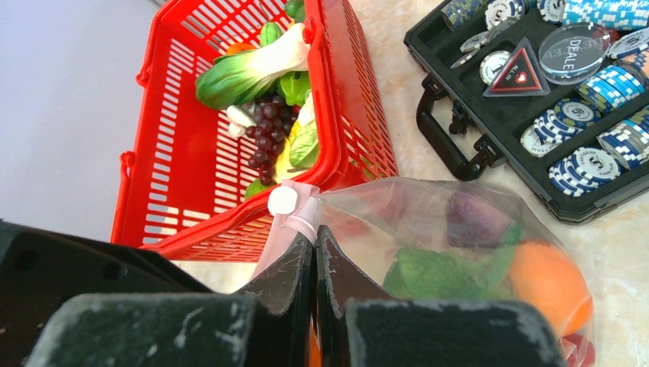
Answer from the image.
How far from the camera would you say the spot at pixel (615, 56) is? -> 30.7 centimeters
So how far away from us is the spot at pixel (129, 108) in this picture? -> 78.1 centimeters
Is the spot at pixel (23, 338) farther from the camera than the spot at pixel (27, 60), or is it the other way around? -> The spot at pixel (27, 60)
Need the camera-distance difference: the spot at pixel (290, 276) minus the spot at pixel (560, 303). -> -18.2 centimeters
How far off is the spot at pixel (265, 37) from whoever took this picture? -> 52.8 centimeters
